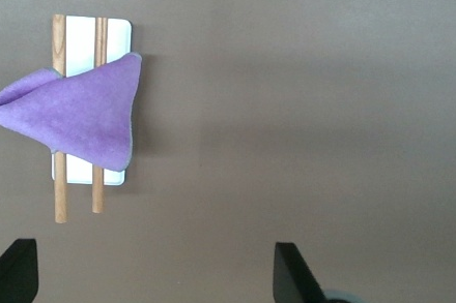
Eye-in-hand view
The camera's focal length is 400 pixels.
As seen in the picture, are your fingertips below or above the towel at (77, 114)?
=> Below.
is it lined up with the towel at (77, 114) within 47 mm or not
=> nope
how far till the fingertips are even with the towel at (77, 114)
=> Approx. 27.3 cm.
